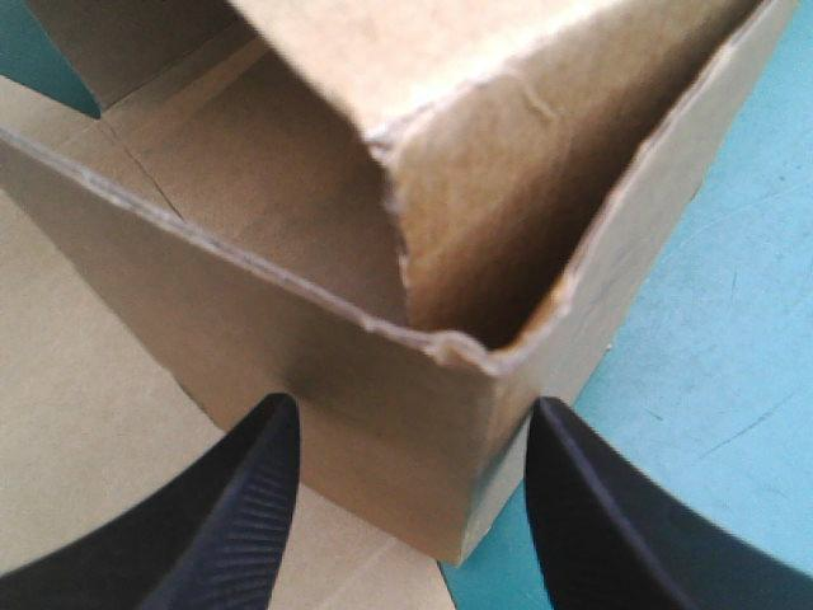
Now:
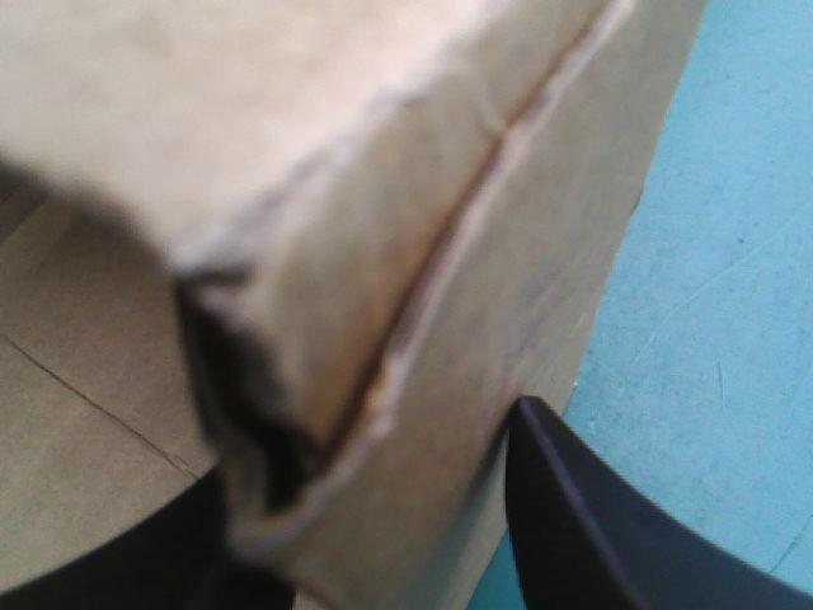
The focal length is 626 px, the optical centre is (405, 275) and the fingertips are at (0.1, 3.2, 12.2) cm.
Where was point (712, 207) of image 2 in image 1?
[764, 146]
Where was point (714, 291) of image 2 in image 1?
[746, 215]
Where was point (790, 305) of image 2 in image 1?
[810, 237]
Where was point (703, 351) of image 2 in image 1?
[724, 260]
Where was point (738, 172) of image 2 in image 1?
[796, 120]
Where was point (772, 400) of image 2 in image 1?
[775, 308]
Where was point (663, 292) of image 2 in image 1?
[702, 209]
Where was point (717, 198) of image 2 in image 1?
[770, 139]
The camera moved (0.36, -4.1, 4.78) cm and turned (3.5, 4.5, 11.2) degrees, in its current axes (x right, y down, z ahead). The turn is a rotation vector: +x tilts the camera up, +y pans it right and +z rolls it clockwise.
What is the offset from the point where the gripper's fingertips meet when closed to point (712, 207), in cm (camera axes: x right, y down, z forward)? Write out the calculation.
Same point in image 1: (764, 146)
Lens distortion: small
Corrected for the turn = (764, 146) rotated by (-3.5, -4.5, -11.2) degrees = (671, 130)
Shift in y = 130 - 207 = -77 px
Pixels from centre = 130 - 275 = -145 px
Depth = (focal length * move down - pixels from centre * move ahead) / shift = (626 * (-4.1) - (-145) * 4.78) / (-77) = (-2566.6 - (-693.1)) / (-77) = -1873.5 / (-77) = 24.3 cm
Right of the camera ≈ 11.8 cm
Down from the camera ≈ -2.6 cm
From the fingertips = (right, down, depth) - fingertips = (11.8, -2.6, 24.3) - (0.1, 3.2, 12.2) = (11.7, -5.8, 12.1) cm
Would the fingertips close on that exact spot? no
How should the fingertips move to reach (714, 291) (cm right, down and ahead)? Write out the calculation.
Same point in image 1: (746, 215)
Lens distortion: small
Corrected for the turn = (746, 215) rotated by (-3.5, -4.5, -11.2) degrees = (670, 197)
Shift in y = 197 - 291 = -94 px
Pixels from centre = 197 - 275 = -78 px
Depth = (focal length * move down - pixels from centre * move ahead) / shift = (626 * (-4.1) - (-78) * 4.78) / (-94) = (-2566.6 - (-372.84)) / (-94) = -2193.76 / (-94) = 23.3 cm
Right of the camera = (x - centre x) * depth / focal length = (714 - 405) * 23.3 / 626 = 11.5 cm
Down from the camera = (y - centre y) * depth / focal length = (291 - 275) * 23.3 / 626 = 0.6 cm
From the fingertips = (right, down, depth) - fingertips = (11.5, 0.6, 23.3) - (0.1, 3.2, 12.2) = (11.4, -2.6, 11.1) cm
Would the fingertips close on that exact spot? no
